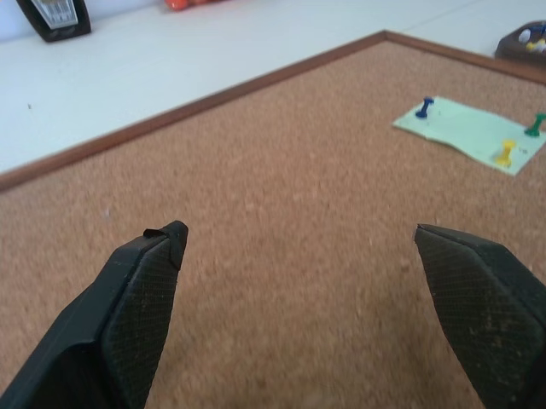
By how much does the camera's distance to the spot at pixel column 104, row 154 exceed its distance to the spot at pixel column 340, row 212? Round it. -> 6 cm
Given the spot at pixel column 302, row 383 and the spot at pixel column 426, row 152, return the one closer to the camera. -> the spot at pixel column 302, row 383
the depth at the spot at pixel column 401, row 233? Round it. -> 15 cm
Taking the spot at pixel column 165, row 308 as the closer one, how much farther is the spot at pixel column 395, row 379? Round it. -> 2 cm
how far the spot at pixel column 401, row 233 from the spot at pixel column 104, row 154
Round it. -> 19 cm
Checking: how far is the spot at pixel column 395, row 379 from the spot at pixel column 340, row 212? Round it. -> 8 cm
